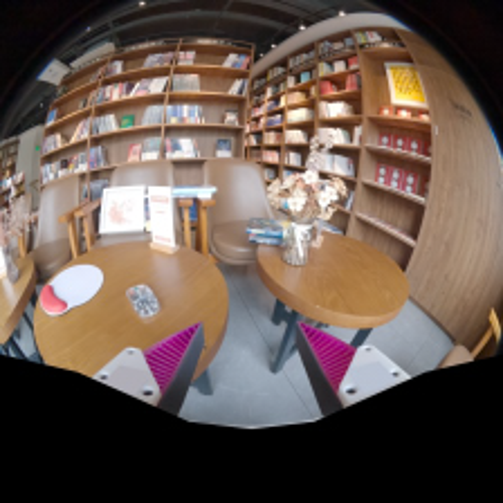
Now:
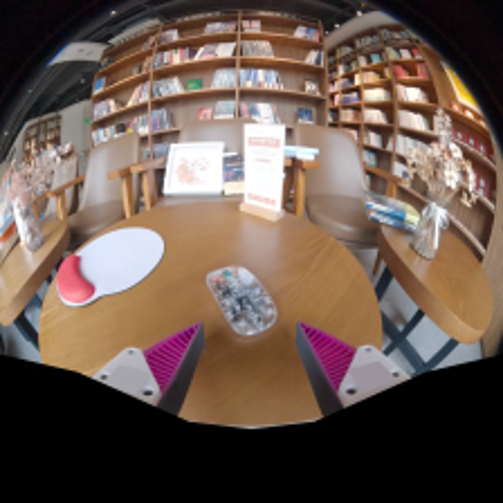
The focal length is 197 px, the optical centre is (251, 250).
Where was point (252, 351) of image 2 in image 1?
[147, 325]
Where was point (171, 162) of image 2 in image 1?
[105, 205]
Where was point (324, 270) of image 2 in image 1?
[195, 282]
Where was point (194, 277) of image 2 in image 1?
[120, 292]
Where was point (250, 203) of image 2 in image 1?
[156, 242]
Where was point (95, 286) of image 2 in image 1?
[67, 302]
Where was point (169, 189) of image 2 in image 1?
[104, 229]
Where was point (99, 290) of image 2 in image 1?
[70, 304]
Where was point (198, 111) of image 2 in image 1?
[129, 147]
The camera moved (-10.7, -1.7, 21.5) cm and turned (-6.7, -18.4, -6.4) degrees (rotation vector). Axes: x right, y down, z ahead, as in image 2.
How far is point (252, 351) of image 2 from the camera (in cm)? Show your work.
In image 1: (147, 325)
Lens distortion: too large to triangulate
Depth ≈ 19.2 cm
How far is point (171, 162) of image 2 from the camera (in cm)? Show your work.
In image 1: (105, 205)
Lens distortion: too large to triangulate
Depth ≈ 90.2 cm
